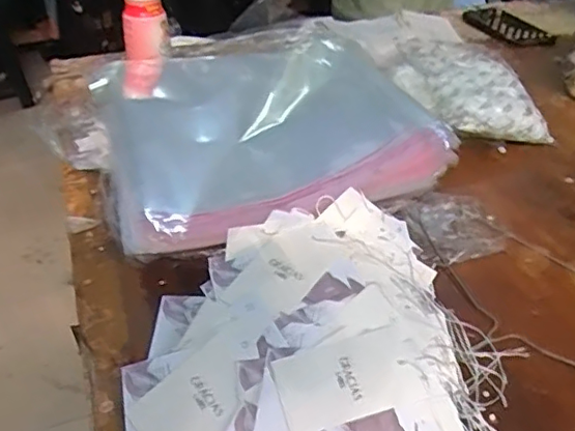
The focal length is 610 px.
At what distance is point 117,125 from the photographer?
72.4 centimetres

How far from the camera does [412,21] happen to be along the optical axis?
1.019 m

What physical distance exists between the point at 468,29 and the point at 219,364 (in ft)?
2.774

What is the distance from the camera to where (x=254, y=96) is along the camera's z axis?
0.719 m

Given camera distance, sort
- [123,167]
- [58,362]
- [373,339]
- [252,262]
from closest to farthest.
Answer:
[373,339] < [252,262] < [123,167] < [58,362]

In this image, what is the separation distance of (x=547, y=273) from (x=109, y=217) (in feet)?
1.404

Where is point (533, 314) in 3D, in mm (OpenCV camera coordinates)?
(209, 84, 520)

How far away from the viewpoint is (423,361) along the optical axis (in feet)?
1.347

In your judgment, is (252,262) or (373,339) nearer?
(373,339)

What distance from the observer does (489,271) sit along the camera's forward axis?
1.835ft

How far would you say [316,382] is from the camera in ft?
1.332

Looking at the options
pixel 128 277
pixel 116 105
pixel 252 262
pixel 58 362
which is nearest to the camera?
pixel 252 262

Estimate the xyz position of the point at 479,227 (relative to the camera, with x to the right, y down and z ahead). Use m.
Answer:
(0.186, 0.012, 0.592)

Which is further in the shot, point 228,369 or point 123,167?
point 123,167

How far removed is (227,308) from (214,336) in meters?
0.026

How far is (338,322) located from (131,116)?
1.324ft

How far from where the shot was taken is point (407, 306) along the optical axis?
1.495 ft

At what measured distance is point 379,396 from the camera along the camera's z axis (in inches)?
15.45

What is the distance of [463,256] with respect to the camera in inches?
22.69

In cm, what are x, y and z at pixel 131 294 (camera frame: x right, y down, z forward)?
(-13.9, 7.0, 53.9)

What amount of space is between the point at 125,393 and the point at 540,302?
0.353m

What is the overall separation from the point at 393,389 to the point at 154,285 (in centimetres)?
25.2
